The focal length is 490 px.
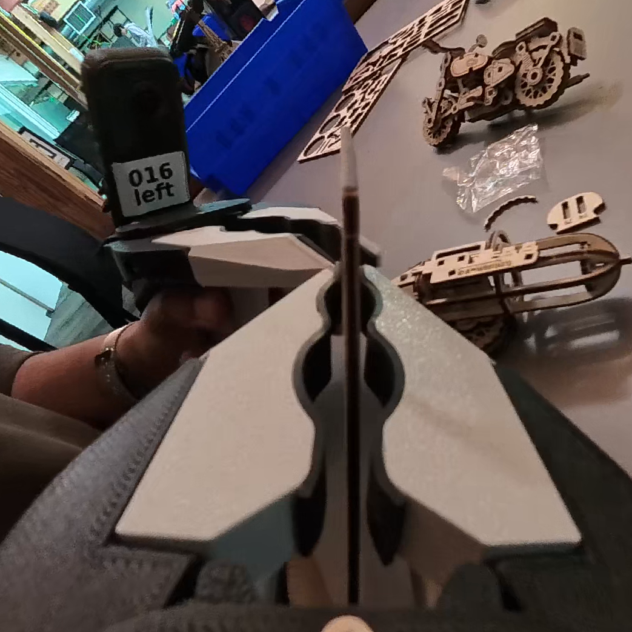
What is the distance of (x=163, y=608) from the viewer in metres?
0.059

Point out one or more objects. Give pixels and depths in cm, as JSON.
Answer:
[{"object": "model motorcycle", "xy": [500, 76], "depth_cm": 30.8}]

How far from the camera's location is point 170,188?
0.279m

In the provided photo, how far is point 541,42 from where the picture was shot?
0.291 meters

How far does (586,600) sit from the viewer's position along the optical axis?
0.183 ft

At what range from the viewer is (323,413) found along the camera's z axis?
289 mm

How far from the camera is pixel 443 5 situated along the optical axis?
550 mm

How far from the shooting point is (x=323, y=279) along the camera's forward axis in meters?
0.123

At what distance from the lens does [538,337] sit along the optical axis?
21.8cm
